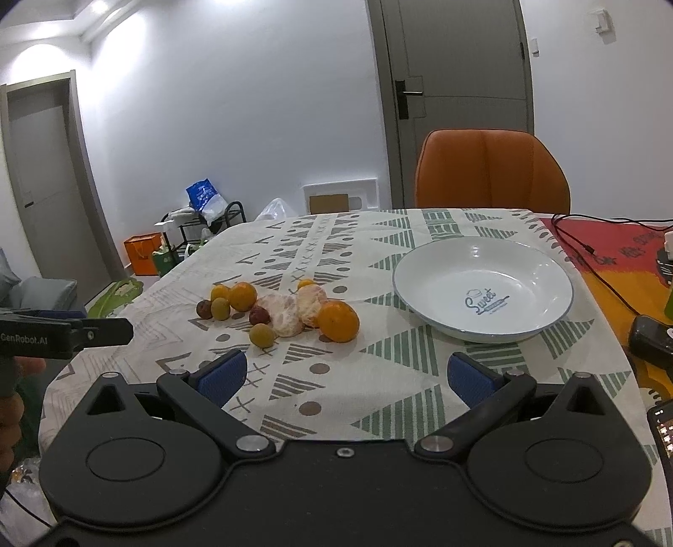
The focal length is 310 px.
What's the distance from my viewpoint to the red-orange cloth at (610, 248) in feet? Leave out the unit. 1.3
What's the distance from my viewpoint to the empty white bowl at (543, 269) in feet? Leave out the unit. 1.1
What's the distance from my viewpoint to point (536, 130) in feet? Leave out the unit. 4.6
What's the distance from my viewpoint to point (584, 271) in feet? Leave out the unit. 1.2
What's the distance from my viewpoint to point (104, 143) in feet? Leave out the unit. 6.3
